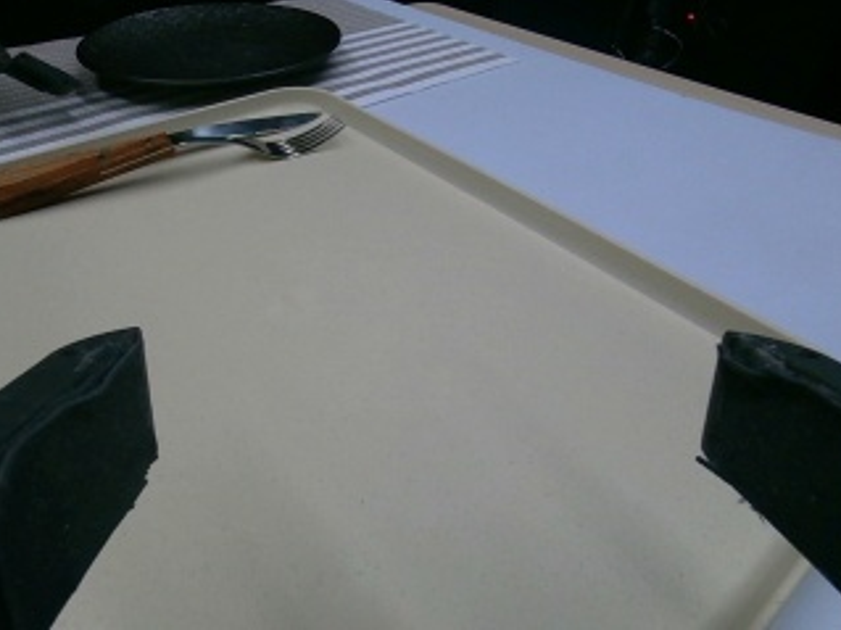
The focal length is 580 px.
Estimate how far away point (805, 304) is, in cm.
24.9
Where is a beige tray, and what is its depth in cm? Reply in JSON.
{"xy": [431, 365], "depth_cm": 22.1}
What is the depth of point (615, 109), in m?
0.411
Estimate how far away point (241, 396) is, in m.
0.210
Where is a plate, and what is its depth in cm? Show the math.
Position in the image: (199, 43)
Opposite edges: (77, 44), (336, 44)
Span in the image = 336 - 77 = 259 px
Actual span ≈ 20.8 cm
Depth = focal length · actual span / span in the image = 580 · 20.8 / 259 = 46.6 cm
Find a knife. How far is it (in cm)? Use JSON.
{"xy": [32, 185], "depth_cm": 30.2}
